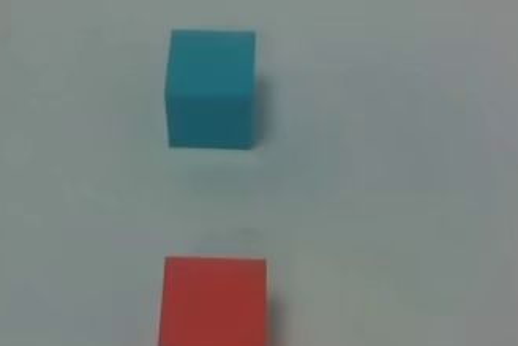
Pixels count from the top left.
would the teal-blue block at (210, 71) be more than 6 cm across
no
Depth comparison between the red block at (213, 323) and the teal-blue block at (210, 71): which is farther?
the teal-blue block
If you measured straight from the red block at (213, 323) to the teal-blue block at (210, 71) with a ruler, what would you get in cm?
13.0 cm
